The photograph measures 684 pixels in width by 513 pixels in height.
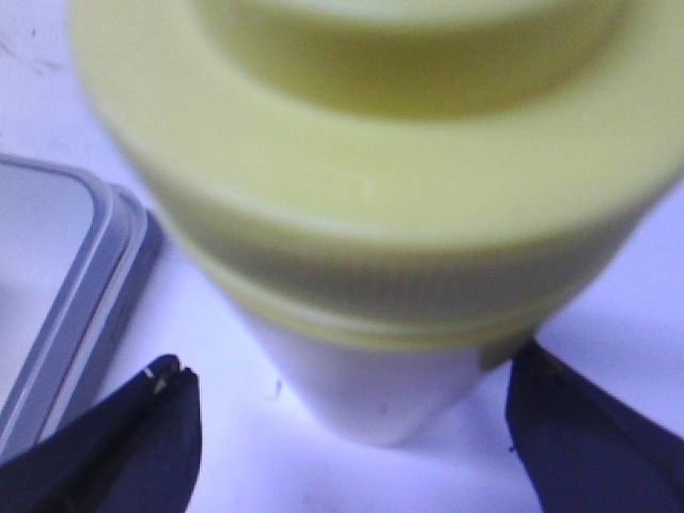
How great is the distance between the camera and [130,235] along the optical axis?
20.0 centimetres

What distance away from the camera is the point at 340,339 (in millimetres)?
106

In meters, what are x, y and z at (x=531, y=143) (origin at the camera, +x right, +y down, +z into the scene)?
(0.028, -0.015, 0.078)

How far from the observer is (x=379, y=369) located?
0.116 meters

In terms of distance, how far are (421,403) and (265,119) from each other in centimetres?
9.9

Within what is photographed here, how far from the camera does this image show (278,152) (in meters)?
0.079

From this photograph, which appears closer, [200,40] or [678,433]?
[200,40]

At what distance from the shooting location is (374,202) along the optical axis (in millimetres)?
75

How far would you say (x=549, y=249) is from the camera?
88 mm

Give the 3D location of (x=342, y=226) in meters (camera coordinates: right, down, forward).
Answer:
(0.001, -0.003, 0.075)

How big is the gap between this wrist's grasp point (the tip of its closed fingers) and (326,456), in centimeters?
8.1

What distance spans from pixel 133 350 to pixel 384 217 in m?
0.161

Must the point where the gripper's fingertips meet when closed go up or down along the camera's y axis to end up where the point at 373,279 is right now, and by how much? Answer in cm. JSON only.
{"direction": "up", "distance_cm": 2.6}

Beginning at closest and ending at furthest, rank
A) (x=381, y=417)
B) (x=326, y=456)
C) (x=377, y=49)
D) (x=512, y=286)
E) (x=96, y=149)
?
(x=377, y=49) → (x=512, y=286) → (x=381, y=417) → (x=326, y=456) → (x=96, y=149)

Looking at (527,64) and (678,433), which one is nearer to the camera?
(527,64)

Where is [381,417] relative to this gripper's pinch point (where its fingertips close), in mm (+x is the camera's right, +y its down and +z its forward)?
(9, 18, 36)

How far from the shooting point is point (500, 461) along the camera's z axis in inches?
7.19

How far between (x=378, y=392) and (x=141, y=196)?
5.99 inches

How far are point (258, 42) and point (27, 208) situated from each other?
150mm

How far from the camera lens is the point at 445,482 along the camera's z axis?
18.0 cm

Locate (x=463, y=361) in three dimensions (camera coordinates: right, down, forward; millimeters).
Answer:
(30, 28, 127)

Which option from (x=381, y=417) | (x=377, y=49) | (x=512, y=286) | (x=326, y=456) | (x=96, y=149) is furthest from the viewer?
(x=96, y=149)

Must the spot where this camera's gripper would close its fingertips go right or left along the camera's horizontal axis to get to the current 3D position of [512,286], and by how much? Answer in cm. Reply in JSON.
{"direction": "right", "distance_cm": 3.0}

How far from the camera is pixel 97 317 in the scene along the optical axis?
7.34 inches

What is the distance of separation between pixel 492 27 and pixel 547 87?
16 mm

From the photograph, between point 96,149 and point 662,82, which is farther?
point 96,149
